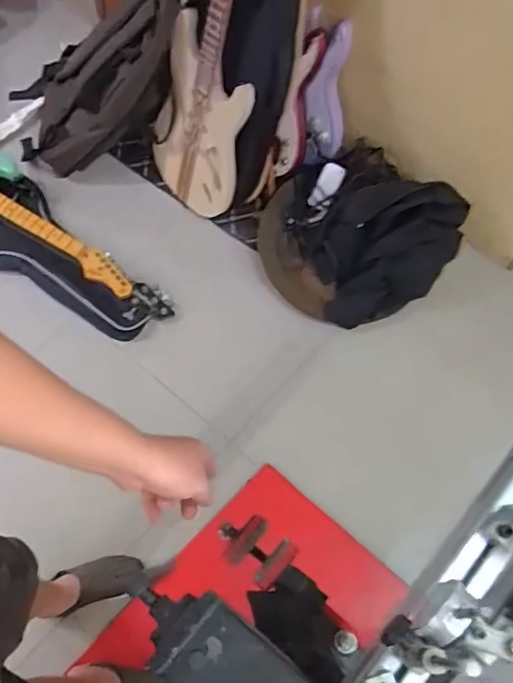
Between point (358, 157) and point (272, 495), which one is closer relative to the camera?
point (272, 495)

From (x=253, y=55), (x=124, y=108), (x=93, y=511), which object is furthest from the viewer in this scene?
(x=124, y=108)

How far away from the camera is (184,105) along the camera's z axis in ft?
5.283

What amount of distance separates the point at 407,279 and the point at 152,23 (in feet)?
3.052

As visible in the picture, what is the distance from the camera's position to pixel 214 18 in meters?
1.436

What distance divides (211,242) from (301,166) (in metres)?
0.332

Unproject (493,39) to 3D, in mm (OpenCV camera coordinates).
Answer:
(548, -692, 1533)

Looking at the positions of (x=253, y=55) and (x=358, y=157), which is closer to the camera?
(x=253, y=55)

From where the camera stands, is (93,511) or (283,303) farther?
(283,303)

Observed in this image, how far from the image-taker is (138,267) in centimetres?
174.6

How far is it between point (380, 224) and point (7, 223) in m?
1.042

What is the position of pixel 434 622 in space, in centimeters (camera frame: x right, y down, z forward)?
(14.1, 22.6, 42.1)

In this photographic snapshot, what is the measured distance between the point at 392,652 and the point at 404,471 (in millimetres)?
1259

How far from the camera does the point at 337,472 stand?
161.7 cm

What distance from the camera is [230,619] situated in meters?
0.498

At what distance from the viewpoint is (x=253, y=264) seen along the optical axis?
171.8 cm

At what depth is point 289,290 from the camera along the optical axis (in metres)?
1.674

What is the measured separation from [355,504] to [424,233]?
0.770 meters

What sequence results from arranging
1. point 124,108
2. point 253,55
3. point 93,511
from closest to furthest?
1. point 93,511
2. point 253,55
3. point 124,108

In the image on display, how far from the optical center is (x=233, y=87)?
4.881 feet

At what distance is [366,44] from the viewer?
158.0 centimetres

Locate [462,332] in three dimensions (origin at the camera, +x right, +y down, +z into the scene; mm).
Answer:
(573, -6, 1662)

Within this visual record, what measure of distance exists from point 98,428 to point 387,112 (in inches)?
58.28
